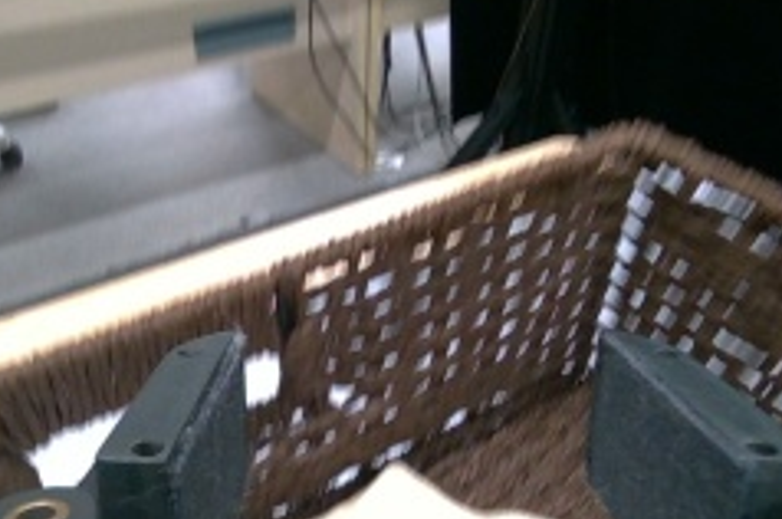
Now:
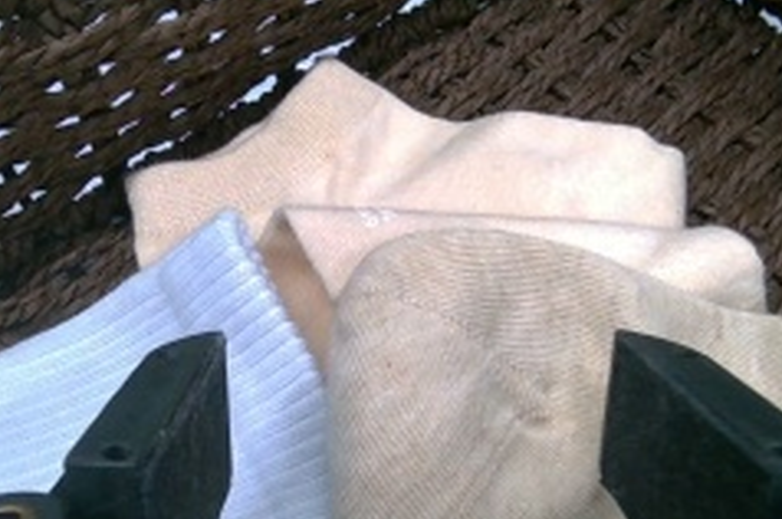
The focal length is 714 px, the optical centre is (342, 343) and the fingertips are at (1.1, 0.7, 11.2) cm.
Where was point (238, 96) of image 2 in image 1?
[332, 482]
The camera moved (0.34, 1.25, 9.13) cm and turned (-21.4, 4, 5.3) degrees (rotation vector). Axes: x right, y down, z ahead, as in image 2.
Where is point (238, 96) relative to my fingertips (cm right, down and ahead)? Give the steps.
In image 1: (332, 482)
Lens distortion: small
With the camera's turn undone = (332, 482) rotated by (21.4, -4, -5.3) degrees = (282, 215)
Disparity in y = 215 − 96 = 119 px
Pixels from centre = 215 − 343 = -128 px
Depth = (focal length × move down − pixels from centre × move ahead) / disparity = (714 × 1.25 − (-128) × 9.13) / 119 = (892.5 − (-1168.64)) / 119 = 2061.14 / 119 = 17.3 cm
Right of the camera = (x − centre x) × depth / focal length = (238 − 342) × 17.3 / 714 = -2.5 cm
Down from the camera = (y − centre y) × depth / focal length = (96 − 343) × 17.3 / 714 = -6.0 cm
From the fingertips = (right, down, depth) − fingertips = (-2.5, -6.0, 17.3) − (1.1, 0.7, 11.2) = (-3.6, -6.7, 6.1) cm
Between the fingers? no
